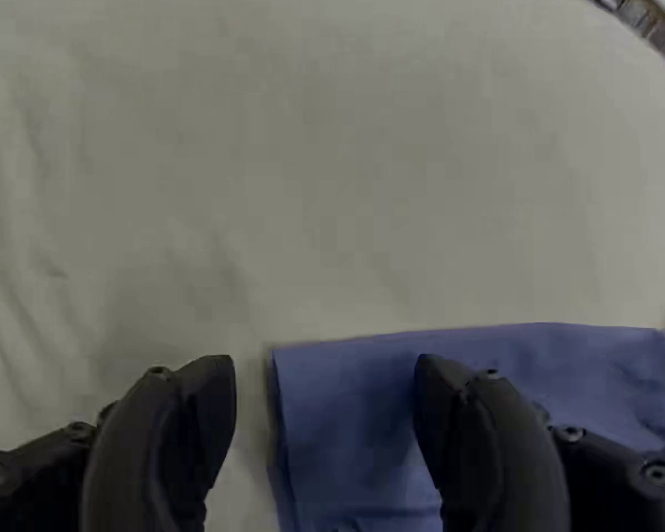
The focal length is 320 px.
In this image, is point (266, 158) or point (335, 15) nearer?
point (266, 158)

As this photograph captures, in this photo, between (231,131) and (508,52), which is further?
(508,52)

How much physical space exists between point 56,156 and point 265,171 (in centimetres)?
11.7

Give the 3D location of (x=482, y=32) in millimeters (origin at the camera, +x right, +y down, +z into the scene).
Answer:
(146, -213, 222)

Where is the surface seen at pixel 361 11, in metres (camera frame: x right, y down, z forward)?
(0.026, -0.201, 0.198)

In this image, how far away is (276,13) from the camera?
18.0cm

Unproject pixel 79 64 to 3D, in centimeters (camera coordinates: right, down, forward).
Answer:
(-17.1, -12.8, 13.7)

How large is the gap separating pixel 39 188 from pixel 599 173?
1.195 feet

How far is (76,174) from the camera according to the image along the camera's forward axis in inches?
4.66

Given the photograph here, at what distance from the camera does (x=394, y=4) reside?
0.211 m

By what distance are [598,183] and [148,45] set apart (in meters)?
0.337

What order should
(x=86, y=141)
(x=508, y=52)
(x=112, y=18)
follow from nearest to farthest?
1. (x=86, y=141)
2. (x=112, y=18)
3. (x=508, y=52)

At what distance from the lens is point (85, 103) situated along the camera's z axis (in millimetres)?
130

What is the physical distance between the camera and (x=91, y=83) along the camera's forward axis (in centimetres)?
13.5

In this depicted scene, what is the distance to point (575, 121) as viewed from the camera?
0.200 metres

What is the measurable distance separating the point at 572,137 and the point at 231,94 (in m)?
0.251

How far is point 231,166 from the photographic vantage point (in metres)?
0.136

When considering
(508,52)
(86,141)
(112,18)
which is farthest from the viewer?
(508,52)

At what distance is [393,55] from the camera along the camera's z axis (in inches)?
7.16

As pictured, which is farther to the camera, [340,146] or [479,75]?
[479,75]

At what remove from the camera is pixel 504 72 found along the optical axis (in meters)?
0.202

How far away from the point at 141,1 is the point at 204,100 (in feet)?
0.514

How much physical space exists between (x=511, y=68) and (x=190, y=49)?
0.829ft
